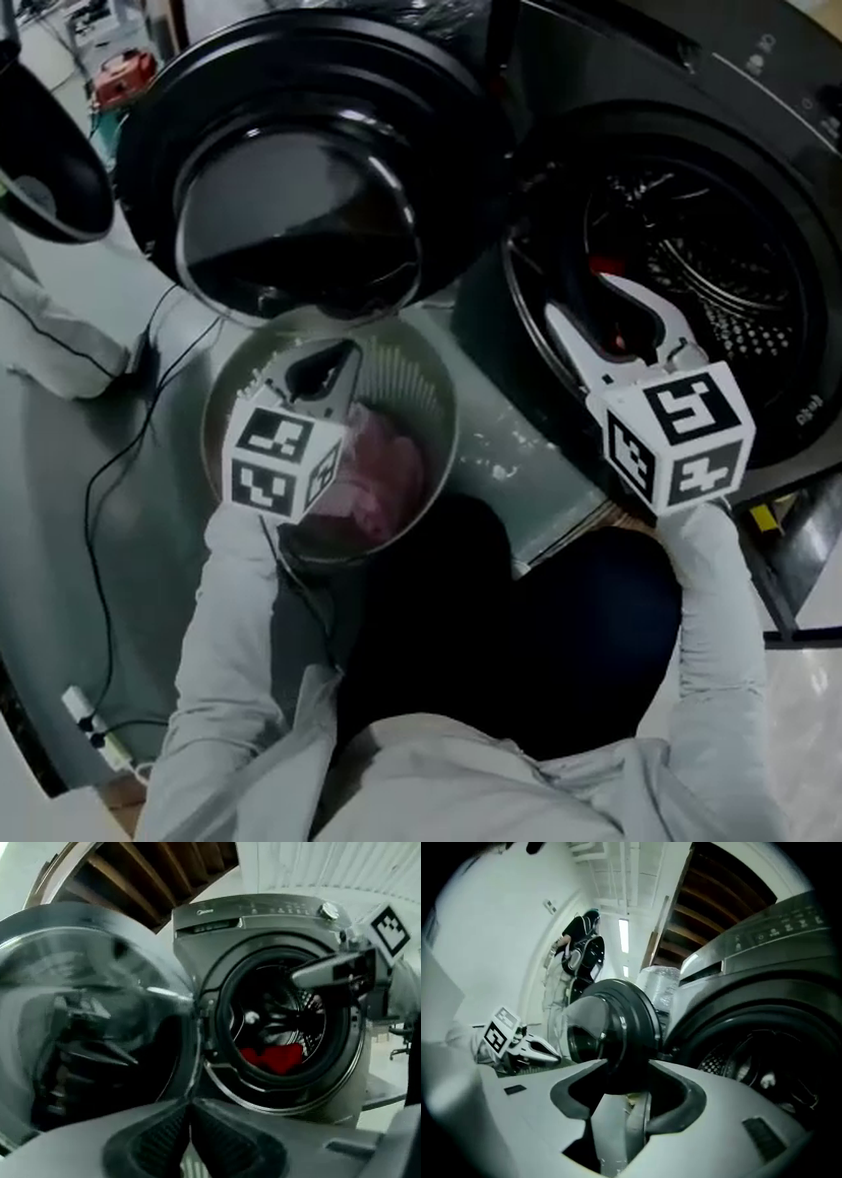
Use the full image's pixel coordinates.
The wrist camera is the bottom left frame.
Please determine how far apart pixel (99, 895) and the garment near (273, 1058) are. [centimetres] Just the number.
185.0

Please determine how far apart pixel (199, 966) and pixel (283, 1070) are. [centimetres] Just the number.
39.6

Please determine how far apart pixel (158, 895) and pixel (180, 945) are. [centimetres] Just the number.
161.7

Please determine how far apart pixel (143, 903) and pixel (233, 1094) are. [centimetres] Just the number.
193.1

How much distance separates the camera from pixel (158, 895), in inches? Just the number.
57.7

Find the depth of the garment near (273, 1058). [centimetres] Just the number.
46.2

